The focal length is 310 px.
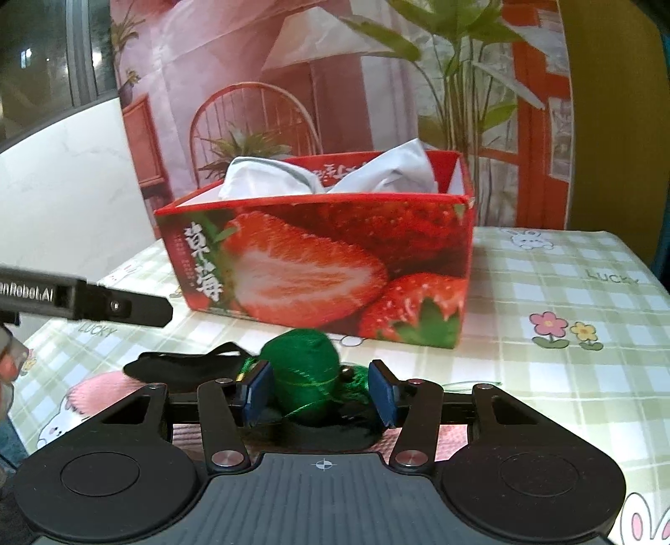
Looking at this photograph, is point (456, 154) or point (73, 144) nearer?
point (456, 154)

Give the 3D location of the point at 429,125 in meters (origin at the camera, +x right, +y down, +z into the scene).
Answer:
(0.201, -0.306, 0.492)

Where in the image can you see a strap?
[176, 367]

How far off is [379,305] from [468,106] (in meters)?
0.44

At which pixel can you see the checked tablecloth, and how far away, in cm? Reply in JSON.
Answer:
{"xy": [565, 302], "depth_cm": 26.2}

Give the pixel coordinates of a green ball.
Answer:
[304, 373]

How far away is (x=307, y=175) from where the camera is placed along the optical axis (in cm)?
37.0

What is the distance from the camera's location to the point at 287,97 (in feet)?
1.89

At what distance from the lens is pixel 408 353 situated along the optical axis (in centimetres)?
25.5

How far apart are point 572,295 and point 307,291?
29.5 centimetres

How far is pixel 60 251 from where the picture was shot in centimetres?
89.8

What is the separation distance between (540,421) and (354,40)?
643 mm

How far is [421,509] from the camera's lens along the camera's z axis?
0.139 ft

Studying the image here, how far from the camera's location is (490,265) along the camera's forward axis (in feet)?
1.15

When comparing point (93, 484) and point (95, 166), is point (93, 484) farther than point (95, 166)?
No

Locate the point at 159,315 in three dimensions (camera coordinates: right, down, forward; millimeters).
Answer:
(-103, 14, 182)

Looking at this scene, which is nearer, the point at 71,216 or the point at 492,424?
the point at 492,424

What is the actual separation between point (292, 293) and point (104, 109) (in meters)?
1.23

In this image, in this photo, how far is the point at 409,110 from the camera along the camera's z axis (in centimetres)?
49.4

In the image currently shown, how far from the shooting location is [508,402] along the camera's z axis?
7.3 cm
